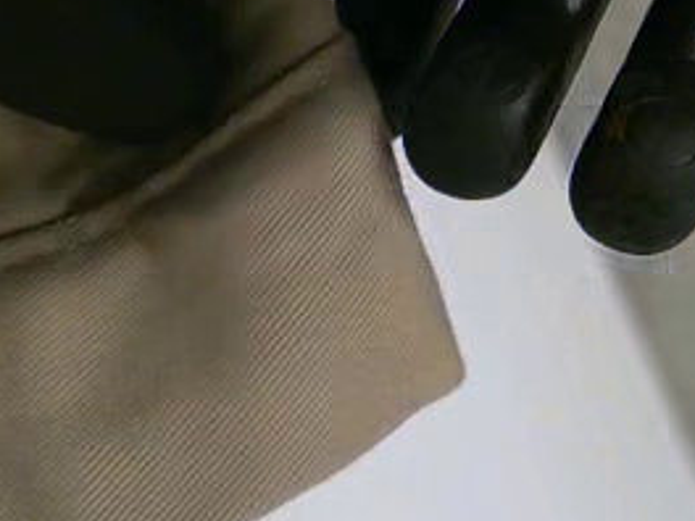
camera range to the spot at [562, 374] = 50.2cm
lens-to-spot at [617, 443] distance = 53.7cm
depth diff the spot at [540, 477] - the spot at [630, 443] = -11.0cm
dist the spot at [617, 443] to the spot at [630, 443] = 1.9cm
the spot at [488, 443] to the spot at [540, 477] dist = 4.6cm
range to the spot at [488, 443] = 41.0cm
